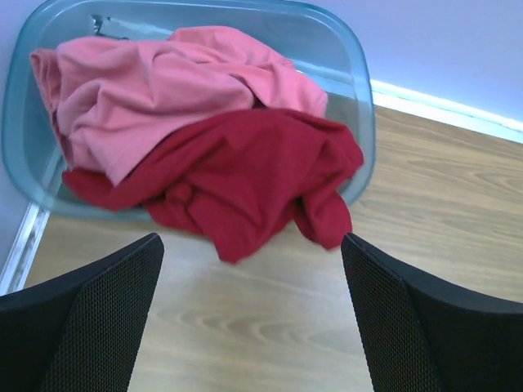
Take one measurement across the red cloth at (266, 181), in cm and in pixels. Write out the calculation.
Actual size ≈ 22.6 cm
Opposite edges: (102, 207), (358, 168)
Size in the image = sqrt((358 - 102)^2 + (207 - 168)^2) = 259 px
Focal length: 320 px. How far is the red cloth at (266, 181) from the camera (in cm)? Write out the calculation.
Depth = focal length * actual size / size in the image = 320 * 22.6 / 259 = 27.9 cm
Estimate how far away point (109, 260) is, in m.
0.107
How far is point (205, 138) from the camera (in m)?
0.250
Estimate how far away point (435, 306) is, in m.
0.069
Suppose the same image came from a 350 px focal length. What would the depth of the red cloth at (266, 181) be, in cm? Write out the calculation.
Depth = focal length * actual size / size in the image = 350 * 22.6 / 259 = 30.5 cm
